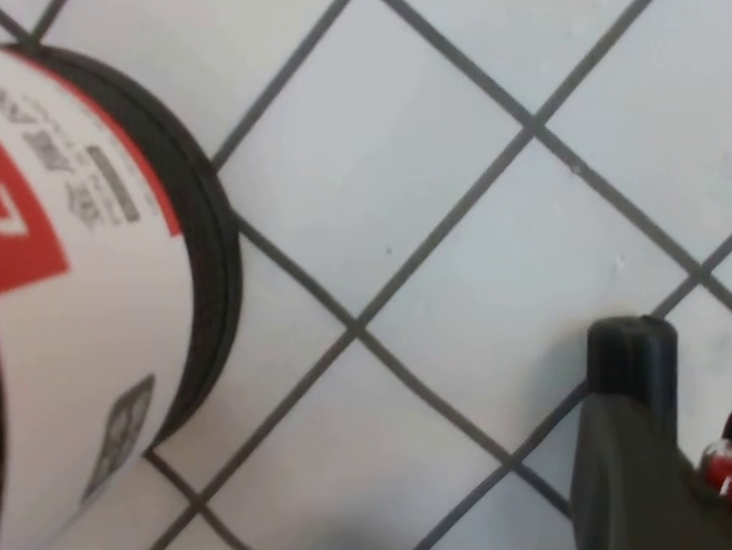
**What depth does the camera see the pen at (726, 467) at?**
10.6 cm

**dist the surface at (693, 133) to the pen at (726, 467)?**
5.8 cm

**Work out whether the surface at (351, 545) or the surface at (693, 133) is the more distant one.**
the surface at (351, 545)

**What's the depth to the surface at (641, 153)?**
13.7 cm

